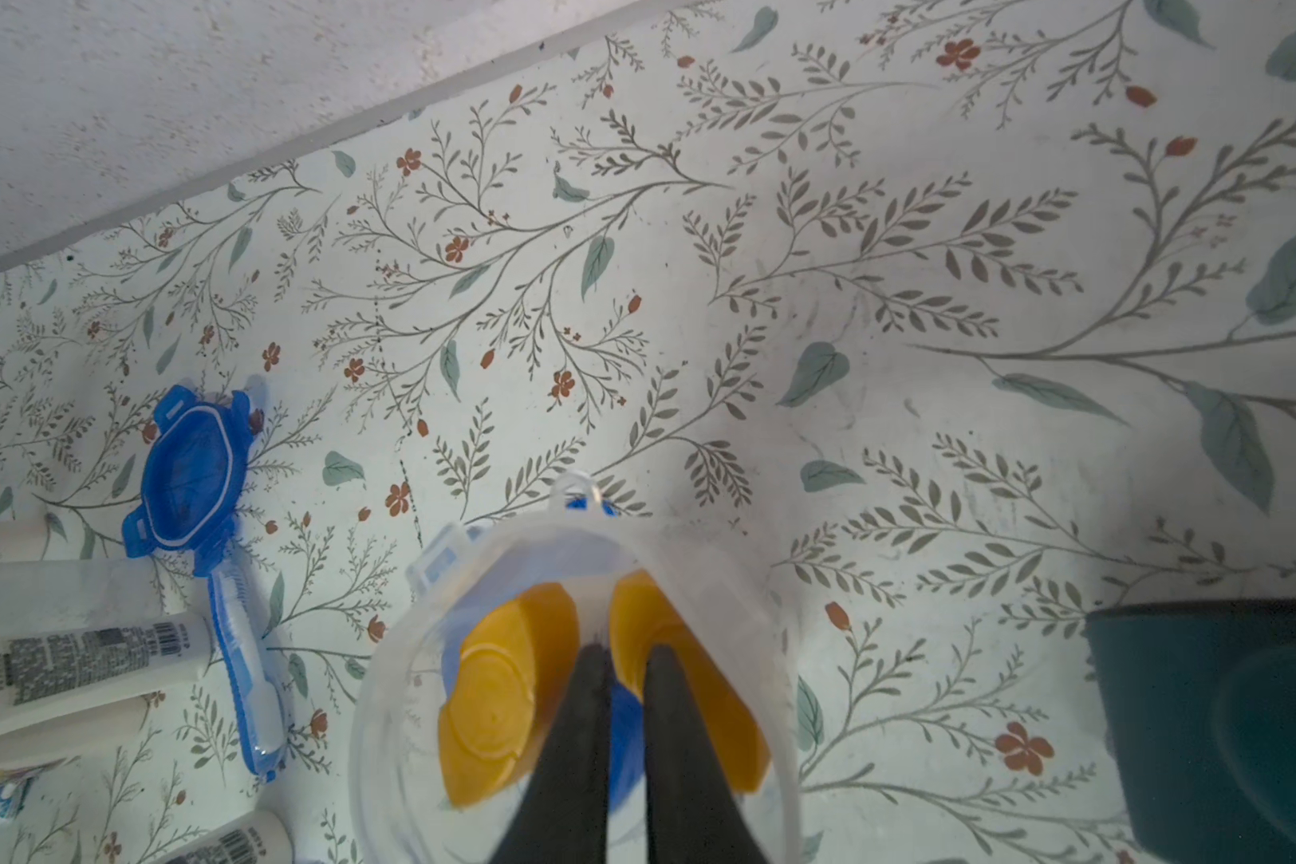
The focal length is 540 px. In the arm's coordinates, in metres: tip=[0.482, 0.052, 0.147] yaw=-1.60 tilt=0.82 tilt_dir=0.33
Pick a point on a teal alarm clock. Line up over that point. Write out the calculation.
Teal alarm clock: at (1260, 728)
Spot straight below the gripper: (745, 608)
Gap right in the image ≈ 0.109 m
Gap up in the image ≈ -0.009 m
Image right, in the arm's axes = (cos(yaw), sin(yaw)) = (cos(-1.60), sin(-1.60)) = (-0.029, -1.000)
Image up, in the arm's axes = (-sin(yaw), cos(yaw)) = (1.000, -0.029)
Move = gap right × image right + gap up × image up = 0.109 × (-0.029, -1.000) + (-0.009) × (1.000, -0.029) = (-0.012, -0.109) m
New position = tip + move = (0.482, 0.052) + (-0.012, -0.109) = (0.470, -0.057) m
Distance to move = √((-0.012)² + (-0.109)²) = 0.110 m
Lined up already (within 0.02 m)? 0.110 ≥ 0.02, so no
